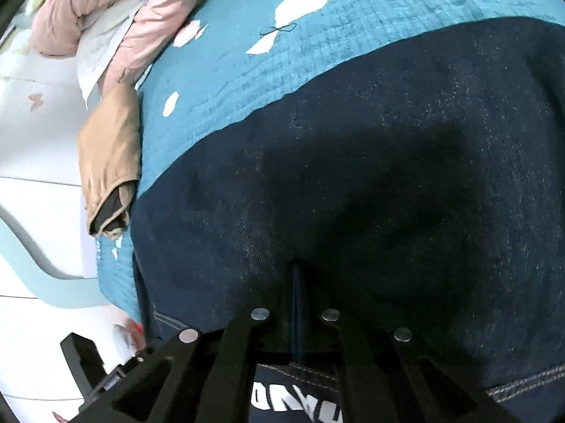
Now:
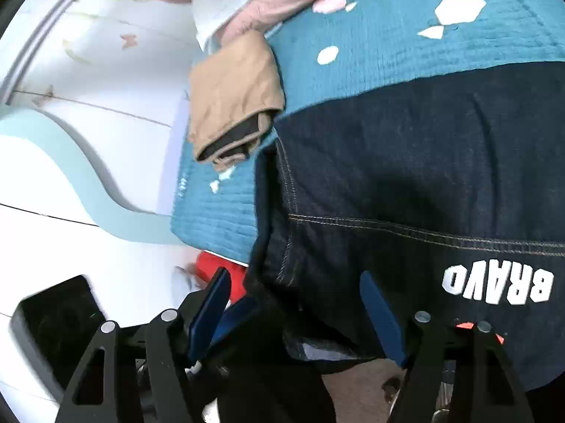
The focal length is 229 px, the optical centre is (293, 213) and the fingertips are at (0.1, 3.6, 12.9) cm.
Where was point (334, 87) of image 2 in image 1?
[169, 148]
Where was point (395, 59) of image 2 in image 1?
[218, 98]
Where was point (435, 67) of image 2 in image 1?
[254, 100]
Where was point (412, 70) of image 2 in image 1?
[229, 111]
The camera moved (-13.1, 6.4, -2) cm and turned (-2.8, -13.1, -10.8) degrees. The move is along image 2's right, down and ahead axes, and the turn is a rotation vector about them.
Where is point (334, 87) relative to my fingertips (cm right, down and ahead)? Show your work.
In image 1: (169, 148)
Lens distortion: too large to triangulate
Depth: about 27.9 cm
Right of the camera: about 5.6 cm
Down from the camera: about -17.4 cm
From the fingertips = (right, down, depth) - fingertips = (5.6, -17.4, 27.9) - (0.1, 3.6, 12.9) = (5.5, -21.0, 15.0) cm
If I closed now, would that point be between the fingertips? no
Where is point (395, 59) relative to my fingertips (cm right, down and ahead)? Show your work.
In image 1: (218, 98)
Lens distortion: too large to triangulate
Depth: about 21.1 cm
Right of the camera: about 12.4 cm
Down from the camera: about -18.7 cm
From the fingertips = (right, down, depth) - fingertips = (12.4, -18.7, 21.1) - (0.1, 3.6, 12.9) = (12.3, -22.3, 8.2) cm
If I closed now, would that point be between the fingertips? no
